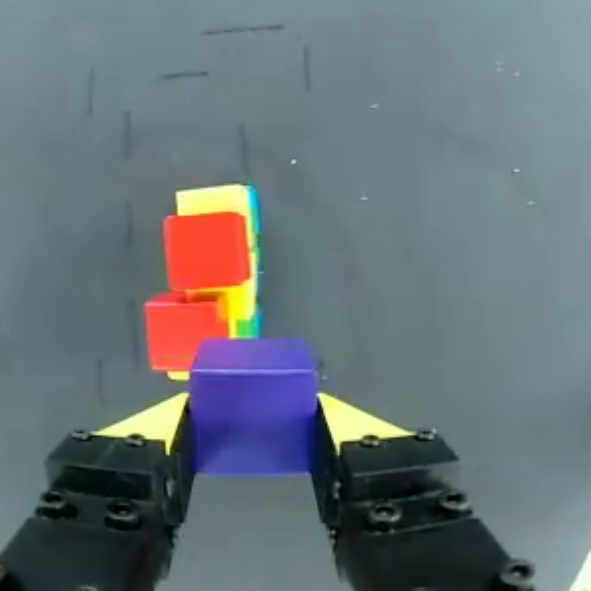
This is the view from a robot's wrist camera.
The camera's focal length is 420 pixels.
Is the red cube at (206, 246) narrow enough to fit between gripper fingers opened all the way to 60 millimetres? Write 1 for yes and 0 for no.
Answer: 1
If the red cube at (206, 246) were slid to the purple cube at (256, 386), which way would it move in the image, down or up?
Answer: Down
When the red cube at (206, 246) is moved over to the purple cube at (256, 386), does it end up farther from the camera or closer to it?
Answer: Closer
